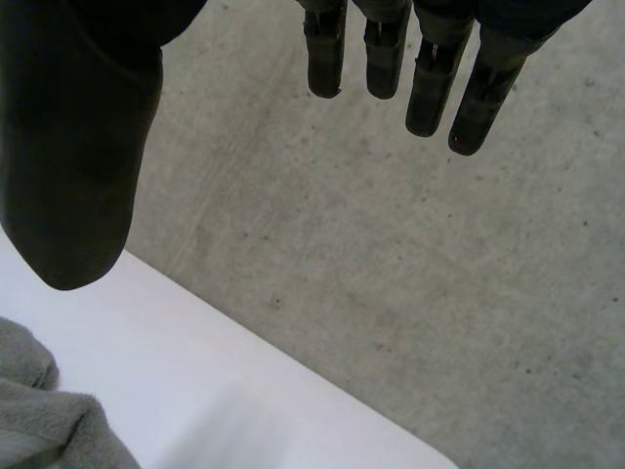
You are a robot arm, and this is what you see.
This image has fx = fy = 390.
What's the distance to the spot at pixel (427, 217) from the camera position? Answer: 66.0 centimeters.
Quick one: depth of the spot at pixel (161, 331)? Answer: 58.0 centimeters.
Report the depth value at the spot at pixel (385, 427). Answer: 66.8 centimeters.
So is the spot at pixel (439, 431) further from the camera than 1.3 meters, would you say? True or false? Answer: False.
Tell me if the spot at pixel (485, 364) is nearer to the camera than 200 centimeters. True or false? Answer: True.
